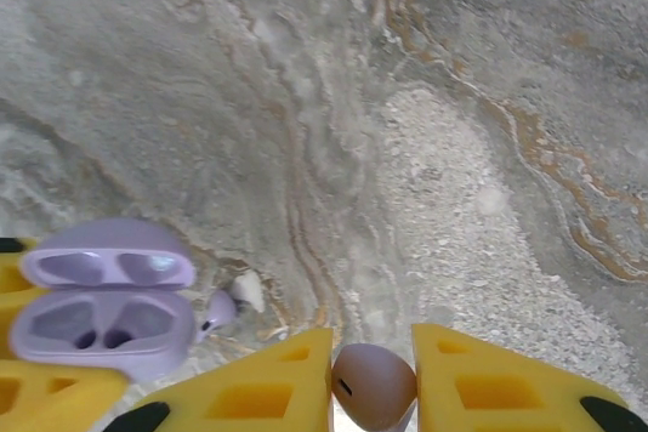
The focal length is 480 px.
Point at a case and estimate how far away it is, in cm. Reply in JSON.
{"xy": [112, 313], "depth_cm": 13.8}
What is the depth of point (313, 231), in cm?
22.8
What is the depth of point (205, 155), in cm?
25.4
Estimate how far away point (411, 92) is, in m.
0.216
